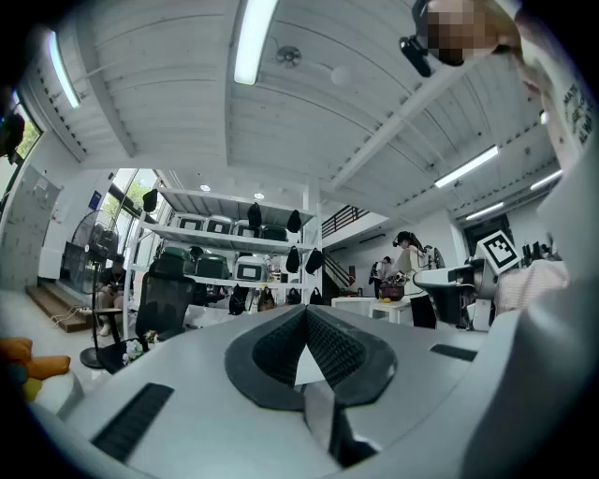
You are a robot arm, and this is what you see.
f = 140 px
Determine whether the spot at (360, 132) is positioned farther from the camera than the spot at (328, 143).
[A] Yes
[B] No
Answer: B
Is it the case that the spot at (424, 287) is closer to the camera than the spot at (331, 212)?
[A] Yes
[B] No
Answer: A
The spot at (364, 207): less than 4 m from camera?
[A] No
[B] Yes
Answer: B
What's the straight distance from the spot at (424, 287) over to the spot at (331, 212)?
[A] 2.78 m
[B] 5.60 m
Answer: B
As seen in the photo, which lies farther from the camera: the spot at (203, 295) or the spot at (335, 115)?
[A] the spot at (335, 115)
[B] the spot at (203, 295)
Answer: B
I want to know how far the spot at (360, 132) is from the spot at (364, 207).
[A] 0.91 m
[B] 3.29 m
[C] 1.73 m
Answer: C
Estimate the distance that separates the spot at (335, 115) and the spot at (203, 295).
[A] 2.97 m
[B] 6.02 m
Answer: A
